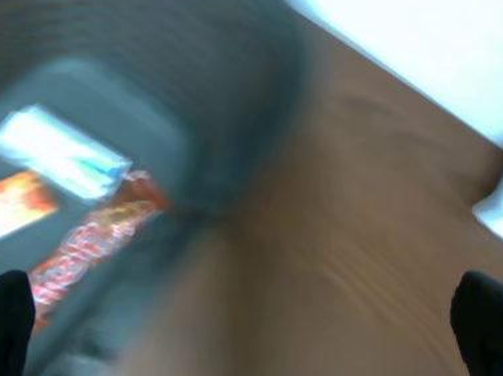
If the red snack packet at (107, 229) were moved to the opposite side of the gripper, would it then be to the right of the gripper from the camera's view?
Yes.
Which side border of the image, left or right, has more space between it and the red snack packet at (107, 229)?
Right.
